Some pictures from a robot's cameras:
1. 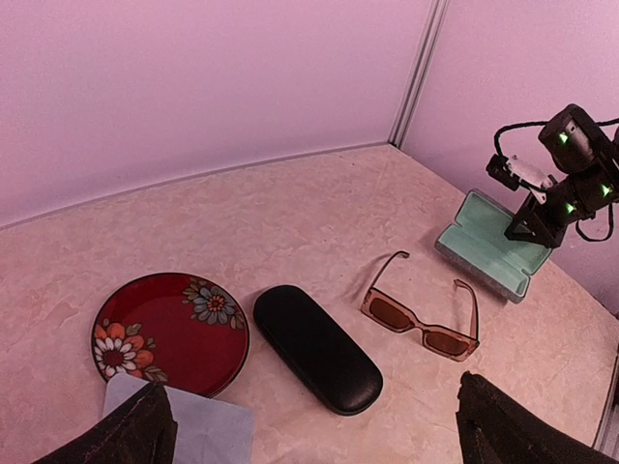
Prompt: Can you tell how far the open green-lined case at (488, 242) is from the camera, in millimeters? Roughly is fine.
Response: 492 mm

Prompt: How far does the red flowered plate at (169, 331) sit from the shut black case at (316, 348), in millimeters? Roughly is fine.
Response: 149 mm

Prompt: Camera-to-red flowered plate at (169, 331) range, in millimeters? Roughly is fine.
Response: 318 mm

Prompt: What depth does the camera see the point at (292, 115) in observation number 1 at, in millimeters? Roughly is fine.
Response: 647 mm

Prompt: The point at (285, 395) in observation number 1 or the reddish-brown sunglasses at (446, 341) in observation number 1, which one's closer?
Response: The point at (285, 395) in observation number 1

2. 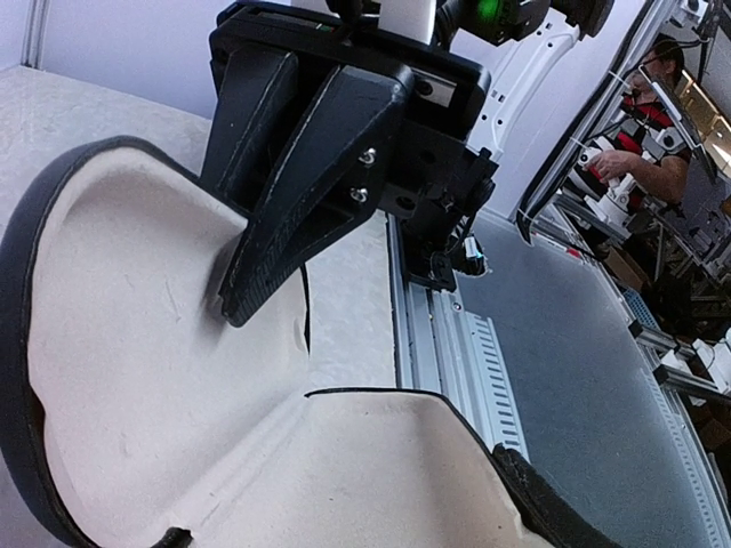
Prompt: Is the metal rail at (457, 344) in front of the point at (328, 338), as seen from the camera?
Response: No

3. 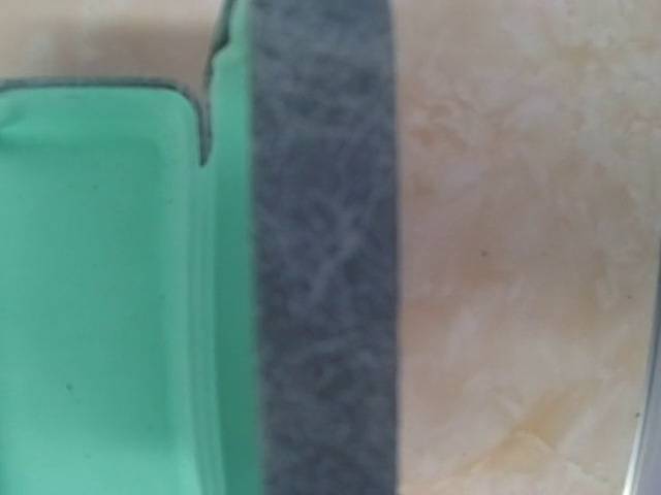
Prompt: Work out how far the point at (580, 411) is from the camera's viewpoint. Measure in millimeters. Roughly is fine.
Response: 216 mm

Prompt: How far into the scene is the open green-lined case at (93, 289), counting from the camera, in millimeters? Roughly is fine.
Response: 129 mm

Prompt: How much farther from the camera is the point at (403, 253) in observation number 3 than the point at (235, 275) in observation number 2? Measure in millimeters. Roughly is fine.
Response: 87 mm

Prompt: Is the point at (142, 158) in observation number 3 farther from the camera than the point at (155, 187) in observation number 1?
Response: No

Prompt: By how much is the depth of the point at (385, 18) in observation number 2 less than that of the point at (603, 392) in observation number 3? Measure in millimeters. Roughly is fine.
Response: 109 mm

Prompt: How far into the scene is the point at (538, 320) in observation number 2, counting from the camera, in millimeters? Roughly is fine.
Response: 514 mm

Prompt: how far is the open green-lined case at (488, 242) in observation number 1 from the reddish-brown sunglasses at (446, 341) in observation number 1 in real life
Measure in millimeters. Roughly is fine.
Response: 214 mm

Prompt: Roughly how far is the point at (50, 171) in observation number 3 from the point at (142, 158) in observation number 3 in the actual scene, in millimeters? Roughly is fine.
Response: 24 mm

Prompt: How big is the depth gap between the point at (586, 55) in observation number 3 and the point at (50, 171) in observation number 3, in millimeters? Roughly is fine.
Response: 92 mm

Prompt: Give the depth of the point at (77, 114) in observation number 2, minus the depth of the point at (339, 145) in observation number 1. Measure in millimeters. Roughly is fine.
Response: -370 mm

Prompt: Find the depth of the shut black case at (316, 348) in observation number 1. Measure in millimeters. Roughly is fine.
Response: 314 mm

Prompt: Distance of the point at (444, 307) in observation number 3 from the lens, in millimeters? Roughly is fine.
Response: 190 mm

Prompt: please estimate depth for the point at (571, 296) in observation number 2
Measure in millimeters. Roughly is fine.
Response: 631 mm

